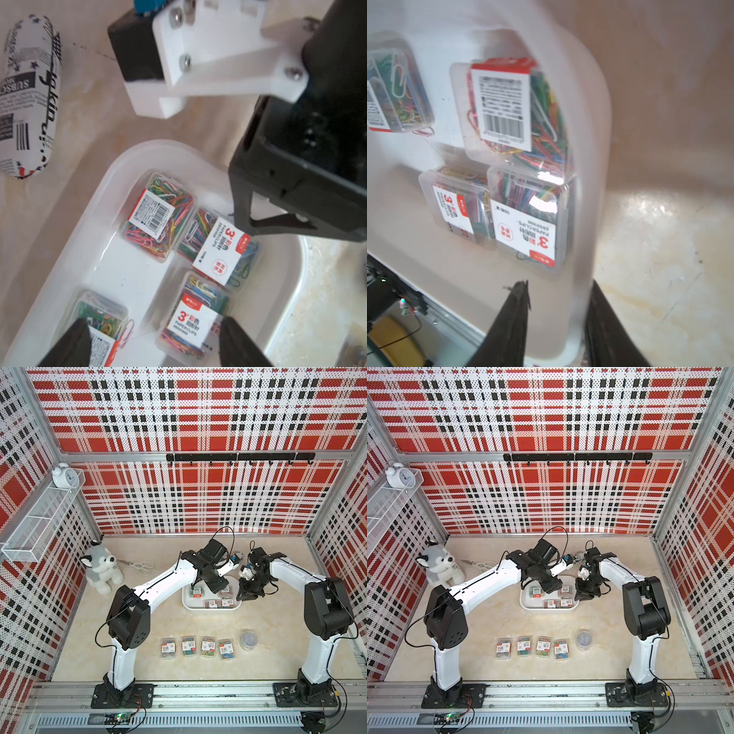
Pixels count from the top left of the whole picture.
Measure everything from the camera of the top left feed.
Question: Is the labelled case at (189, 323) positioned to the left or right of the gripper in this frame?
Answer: Right.

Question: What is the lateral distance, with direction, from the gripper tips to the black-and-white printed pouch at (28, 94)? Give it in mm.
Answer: Left 117 mm.

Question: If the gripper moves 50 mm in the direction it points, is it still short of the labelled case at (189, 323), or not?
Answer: Yes.

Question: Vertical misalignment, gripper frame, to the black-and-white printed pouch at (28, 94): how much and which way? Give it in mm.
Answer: Up 74 mm.

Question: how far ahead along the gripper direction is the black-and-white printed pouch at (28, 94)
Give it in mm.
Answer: 171 mm.

